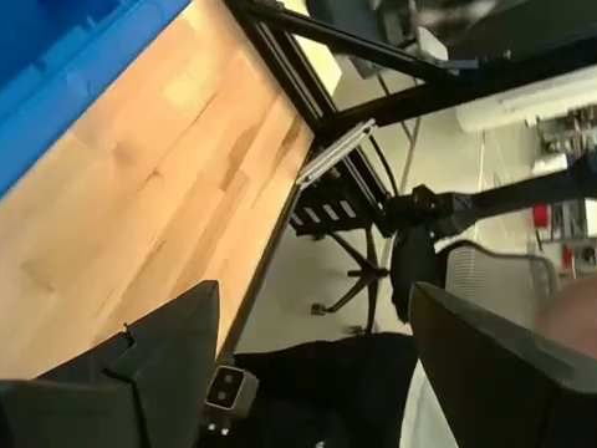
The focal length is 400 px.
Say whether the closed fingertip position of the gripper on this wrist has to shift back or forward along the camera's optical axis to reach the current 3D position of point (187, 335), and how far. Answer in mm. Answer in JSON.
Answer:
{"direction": "back", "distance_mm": 35}

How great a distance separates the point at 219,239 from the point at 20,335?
0.227 metres

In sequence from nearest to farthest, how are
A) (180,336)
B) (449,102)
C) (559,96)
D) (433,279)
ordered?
(180,336), (449,102), (433,279), (559,96)

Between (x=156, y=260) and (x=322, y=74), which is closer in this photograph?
(x=156, y=260)

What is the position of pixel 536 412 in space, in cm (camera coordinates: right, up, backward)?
(3.6, -2.9, -6.3)

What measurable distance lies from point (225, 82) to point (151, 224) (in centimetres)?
22.1

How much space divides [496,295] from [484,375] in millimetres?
1977

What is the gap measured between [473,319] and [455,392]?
0.65 inches

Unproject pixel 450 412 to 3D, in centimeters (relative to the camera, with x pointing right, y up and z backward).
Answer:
(3.2, -4.0, -8.7)

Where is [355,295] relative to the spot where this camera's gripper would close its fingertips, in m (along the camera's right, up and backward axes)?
(0.285, -0.350, -1.991)

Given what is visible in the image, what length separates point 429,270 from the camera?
1.877 meters

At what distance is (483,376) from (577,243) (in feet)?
19.371

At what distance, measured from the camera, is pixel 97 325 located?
35.2cm

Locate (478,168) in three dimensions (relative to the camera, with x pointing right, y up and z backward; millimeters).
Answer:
(1832, 566, -4205)

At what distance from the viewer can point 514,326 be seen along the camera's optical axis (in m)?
0.078

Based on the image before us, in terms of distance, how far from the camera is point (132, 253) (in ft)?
1.273

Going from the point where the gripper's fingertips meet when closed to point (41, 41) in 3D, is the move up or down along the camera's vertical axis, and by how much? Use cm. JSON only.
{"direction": "up", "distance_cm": 17.4}

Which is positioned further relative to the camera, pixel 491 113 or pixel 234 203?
pixel 491 113

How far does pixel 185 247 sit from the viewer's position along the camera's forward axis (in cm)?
44.1

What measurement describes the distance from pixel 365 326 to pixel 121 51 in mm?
2199

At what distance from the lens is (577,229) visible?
197.36 inches

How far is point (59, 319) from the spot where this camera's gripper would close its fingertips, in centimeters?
30.6

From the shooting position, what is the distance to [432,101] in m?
0.559

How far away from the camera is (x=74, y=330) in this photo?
0.335 m

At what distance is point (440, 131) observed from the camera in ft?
11.567

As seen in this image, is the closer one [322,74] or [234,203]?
[234,203]

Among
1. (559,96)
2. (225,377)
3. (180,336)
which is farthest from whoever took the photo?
(559,96)
